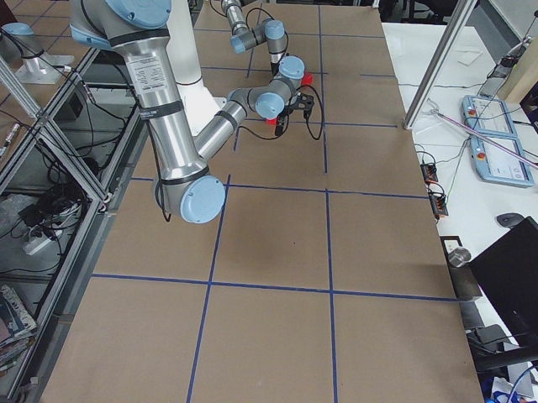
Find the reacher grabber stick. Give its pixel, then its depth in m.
(454, 122), 1.610 m
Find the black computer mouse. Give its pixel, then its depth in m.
(510, 219), 1.257 m
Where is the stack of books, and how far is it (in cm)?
(23, 327), 155.0 cm
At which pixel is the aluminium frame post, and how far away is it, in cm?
(462, 13), 101.5 cm
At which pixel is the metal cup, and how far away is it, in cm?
(458, 257), 108.8 cm
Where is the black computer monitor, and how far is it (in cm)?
(508, 269), 85.2 cm
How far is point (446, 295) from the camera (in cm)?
100.1
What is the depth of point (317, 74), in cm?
169.7
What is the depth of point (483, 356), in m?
0.98
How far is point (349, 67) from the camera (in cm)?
173.3
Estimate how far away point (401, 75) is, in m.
1.86
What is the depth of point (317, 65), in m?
1.75
